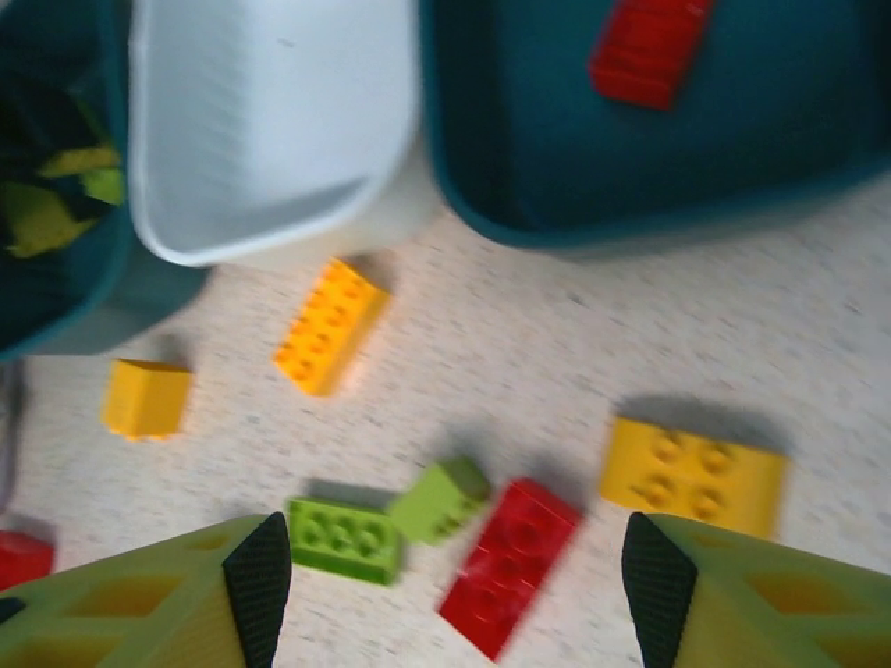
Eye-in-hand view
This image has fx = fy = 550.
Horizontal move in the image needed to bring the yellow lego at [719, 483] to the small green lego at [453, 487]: left.
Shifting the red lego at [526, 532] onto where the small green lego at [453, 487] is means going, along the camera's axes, 2.8 cm to the left, 1.6 cm up and 0.5 cm forward.
